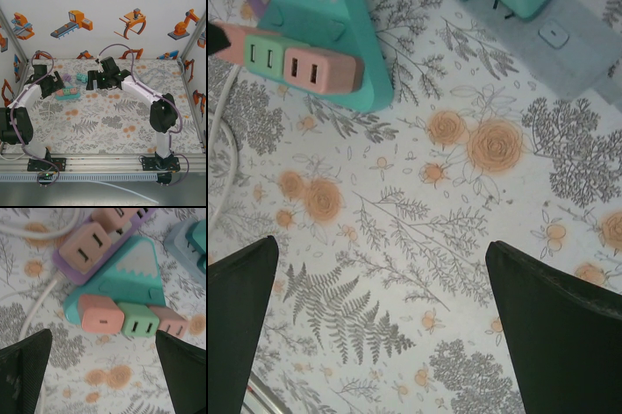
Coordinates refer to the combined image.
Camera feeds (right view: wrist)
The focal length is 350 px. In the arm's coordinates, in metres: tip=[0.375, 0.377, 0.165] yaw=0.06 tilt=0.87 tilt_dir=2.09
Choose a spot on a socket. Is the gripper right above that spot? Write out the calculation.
Socket: pixel (322, 70)
Where the gripper would land: (469, 206)
Gap right in the image ≈ -0.081 m
Gap up in the image ≈ 0.098 m
Image right, in the arm's axes = (cos(yaw), sin(yaw)) = (cos(0.06), sin(0.06)) = (0.998, 0.060)
Image up, in the arm's axes = (-sin(yaw), cos(yaw)) = (-0.060, 0.998)
Move = gap right · image right + gap up · image up = -0.081 · (0.998, 0.060) + 0.098 · (-0.060, 0.998) = (-0.087, 0.093) m
Target = tip + move = (0.375, 0.377) + (-0.087, 0.093) = (0.288, 0.470) m
Length of the move = √((-0.087)² + 0.093²) = 0.127 m
Lined up (within 0.02 m)? 0.127 ≥ 0.02, so no
